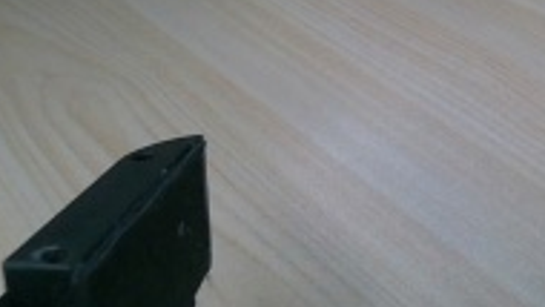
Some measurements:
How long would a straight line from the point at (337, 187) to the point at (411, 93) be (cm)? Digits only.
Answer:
3.7
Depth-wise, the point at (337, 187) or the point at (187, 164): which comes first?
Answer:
point at (187, 164)
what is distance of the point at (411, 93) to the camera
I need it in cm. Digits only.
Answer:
17.3
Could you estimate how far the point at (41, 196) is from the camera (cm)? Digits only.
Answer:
18.1
